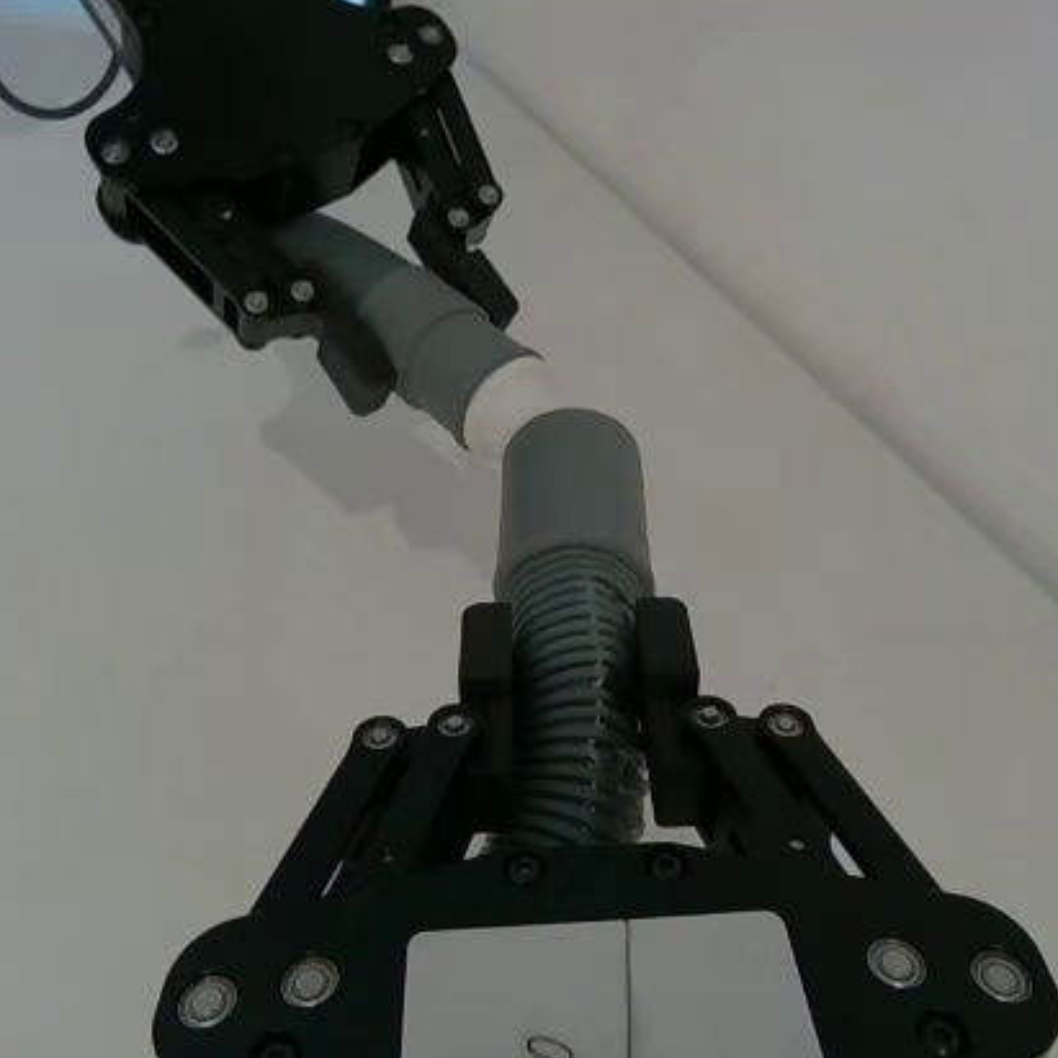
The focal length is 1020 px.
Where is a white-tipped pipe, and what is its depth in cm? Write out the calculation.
Pixel: (518, 389)
Edges: (463, 442), (550, 373)
Span in pixels = √((550 − 463)² + (442 − 373)²) = 111 px
Actual span ≈ 2.2 cm
Depth = focal length × actual span / span in pixels = 1020 × 2.2 / 111 = 20.2 cm
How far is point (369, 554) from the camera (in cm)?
36.1
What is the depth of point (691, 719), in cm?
15.1
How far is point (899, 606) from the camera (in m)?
0.403
